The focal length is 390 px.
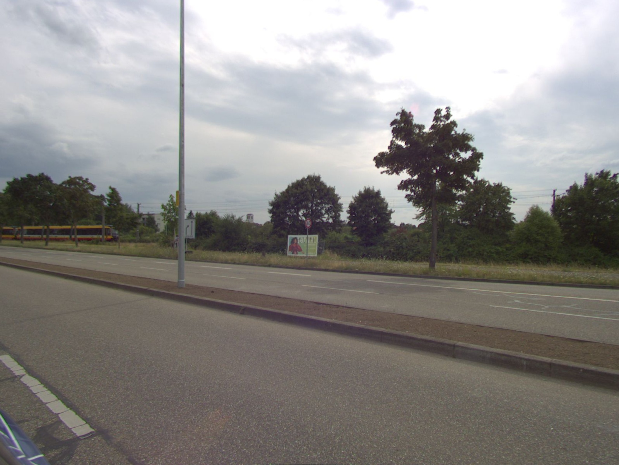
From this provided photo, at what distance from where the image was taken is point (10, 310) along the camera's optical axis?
28.3ft

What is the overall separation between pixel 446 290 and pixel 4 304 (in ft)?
42.3

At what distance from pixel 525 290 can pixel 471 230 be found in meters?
39.0

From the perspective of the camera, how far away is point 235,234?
181 ft

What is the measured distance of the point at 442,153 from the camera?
18.3m

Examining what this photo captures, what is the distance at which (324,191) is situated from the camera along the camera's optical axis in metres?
54.6

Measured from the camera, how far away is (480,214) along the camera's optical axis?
169 feet

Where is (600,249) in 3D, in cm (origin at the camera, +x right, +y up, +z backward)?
(3688, -208, -4879)

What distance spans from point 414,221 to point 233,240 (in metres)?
25.8

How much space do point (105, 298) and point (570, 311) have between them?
37.5ft

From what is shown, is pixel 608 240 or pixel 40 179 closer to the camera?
pixel 608 240

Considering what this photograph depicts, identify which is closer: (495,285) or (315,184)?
(495,285)

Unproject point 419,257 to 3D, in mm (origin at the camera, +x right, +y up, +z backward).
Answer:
(13889, -3073, -48454)

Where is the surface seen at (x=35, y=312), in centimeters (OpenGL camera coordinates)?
(-593, -168, -838)

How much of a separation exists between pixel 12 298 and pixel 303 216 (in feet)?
140

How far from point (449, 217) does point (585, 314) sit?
4494 cm

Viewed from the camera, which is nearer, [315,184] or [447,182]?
[447,182]

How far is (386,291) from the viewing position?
1278 cm

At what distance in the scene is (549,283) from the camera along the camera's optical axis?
53.9 feet

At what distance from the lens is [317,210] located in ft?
180

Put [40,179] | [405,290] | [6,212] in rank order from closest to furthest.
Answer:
[405,290] < [40,179] < [6,212]

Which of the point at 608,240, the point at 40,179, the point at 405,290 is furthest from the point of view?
the point at 40,179

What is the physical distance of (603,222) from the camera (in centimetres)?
4637
